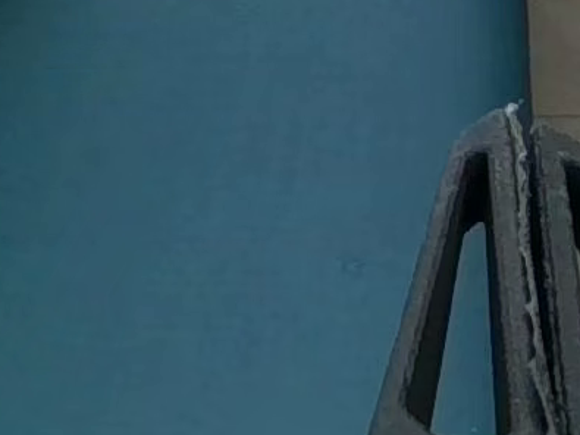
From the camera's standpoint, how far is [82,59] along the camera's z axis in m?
0.94

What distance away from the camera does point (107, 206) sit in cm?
80.6

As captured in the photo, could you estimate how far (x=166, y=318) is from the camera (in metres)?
0.72

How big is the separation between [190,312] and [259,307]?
5.1 cm

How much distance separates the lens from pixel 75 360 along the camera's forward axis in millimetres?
714

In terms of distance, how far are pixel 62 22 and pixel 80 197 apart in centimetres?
24.6

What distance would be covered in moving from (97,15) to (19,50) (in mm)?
82

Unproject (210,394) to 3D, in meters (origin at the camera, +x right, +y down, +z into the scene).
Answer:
(-0.052, 0.120, 0.673)

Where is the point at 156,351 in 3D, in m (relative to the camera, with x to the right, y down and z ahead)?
(-0.092, 0.095, 0.704)

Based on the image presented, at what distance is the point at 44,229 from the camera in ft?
2.63

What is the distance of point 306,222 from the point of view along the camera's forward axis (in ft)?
2.49

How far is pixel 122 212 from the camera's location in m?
0.80

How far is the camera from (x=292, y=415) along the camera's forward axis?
651mm

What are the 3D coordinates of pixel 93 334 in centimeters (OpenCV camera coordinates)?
(-14.0, 8.4, 72.5)

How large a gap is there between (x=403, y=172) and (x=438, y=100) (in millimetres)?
88

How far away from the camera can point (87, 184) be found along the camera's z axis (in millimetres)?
829
